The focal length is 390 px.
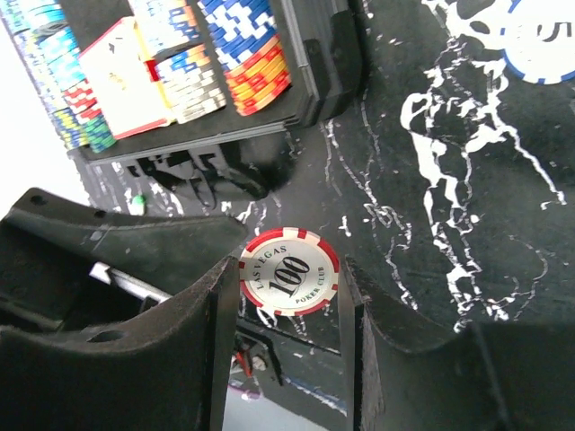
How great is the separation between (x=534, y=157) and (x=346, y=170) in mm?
109

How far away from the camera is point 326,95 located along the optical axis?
18.2 cm

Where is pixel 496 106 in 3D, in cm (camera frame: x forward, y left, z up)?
(17.5, -9.7, 5.1)

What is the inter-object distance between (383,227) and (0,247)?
0.687 ft

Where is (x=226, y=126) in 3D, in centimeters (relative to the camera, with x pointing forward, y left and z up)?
(23.1, 3.5, 5.2)

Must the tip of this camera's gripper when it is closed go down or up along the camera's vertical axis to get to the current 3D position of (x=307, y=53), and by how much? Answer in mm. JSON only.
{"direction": "up", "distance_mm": 91}

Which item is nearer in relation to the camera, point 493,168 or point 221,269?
point 221,269

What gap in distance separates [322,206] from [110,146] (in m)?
0.19

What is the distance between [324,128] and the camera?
9.83 inches

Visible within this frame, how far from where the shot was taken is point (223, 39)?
0.603ft

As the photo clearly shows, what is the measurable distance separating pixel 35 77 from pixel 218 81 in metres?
0.24

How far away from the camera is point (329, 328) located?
340 mm

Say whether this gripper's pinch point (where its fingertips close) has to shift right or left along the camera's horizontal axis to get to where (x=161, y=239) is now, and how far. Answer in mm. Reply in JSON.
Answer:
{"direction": "left", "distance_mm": 68}

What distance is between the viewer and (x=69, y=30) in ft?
1.01

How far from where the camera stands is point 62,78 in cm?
32.5

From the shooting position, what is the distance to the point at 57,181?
2.061 ft

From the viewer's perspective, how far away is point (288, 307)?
156mm

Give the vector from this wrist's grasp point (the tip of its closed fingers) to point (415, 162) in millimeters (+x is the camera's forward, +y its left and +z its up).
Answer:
(66, -71, 49)

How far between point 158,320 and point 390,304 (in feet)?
0.17

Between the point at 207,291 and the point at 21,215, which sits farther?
the point at 21,215

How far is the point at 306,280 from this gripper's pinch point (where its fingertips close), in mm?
9

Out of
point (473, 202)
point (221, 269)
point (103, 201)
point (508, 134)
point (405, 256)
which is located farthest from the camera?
point (103, 201)

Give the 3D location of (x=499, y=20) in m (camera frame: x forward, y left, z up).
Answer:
(0.160, -0.090, 0.083)

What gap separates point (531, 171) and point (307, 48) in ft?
0.39

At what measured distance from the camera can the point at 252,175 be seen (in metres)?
0.28

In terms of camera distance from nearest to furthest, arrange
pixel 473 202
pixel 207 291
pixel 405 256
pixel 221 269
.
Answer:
1. pixel 207 291
2. pixel 221 269
3. pixel 473 202
4. pixel 405 256

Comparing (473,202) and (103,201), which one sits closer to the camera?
(473,202)
